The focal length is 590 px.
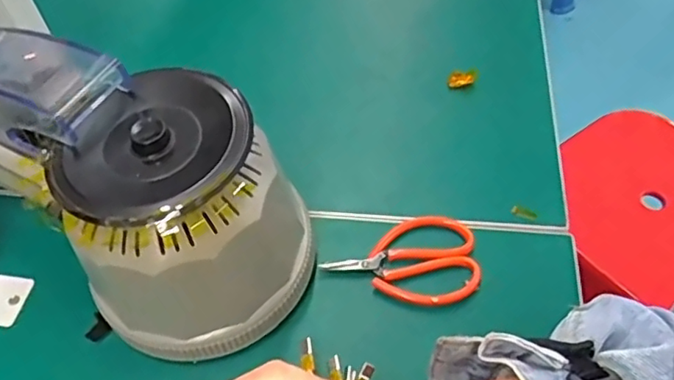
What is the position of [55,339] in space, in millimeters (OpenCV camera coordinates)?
(-204, 108, 425)

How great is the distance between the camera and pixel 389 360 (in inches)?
16.64

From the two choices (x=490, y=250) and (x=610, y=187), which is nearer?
(x=490, y=250)

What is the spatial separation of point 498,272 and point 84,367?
30.2 cm

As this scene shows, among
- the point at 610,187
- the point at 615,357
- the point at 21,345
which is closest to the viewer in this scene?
the point at 615,357

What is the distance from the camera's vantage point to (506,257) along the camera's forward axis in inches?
17.23

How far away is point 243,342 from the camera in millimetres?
398

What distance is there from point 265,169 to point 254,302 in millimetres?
98

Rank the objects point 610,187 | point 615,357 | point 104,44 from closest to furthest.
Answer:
point 615,357 → point 104,44 → point 610,187

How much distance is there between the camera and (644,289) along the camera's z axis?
34.36 inches

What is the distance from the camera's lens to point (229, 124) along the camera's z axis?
34.3 cm

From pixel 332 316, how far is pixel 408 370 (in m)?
0.066

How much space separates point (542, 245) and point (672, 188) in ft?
1.519

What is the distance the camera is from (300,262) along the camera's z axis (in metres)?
0.417

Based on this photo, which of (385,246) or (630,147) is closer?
(385,246)

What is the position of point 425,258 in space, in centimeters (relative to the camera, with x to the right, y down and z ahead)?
(6.6, 5.1, 43.7)

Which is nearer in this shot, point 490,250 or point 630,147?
point 490,250

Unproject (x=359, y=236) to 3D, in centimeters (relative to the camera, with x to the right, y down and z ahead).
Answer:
(1.8, 3.7, 47.1)

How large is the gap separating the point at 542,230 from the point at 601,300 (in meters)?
0.097

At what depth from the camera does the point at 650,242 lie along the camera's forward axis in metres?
0.838

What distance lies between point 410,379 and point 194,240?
0.627 feet

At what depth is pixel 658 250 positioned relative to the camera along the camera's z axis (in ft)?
2.742

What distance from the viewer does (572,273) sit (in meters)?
0.432
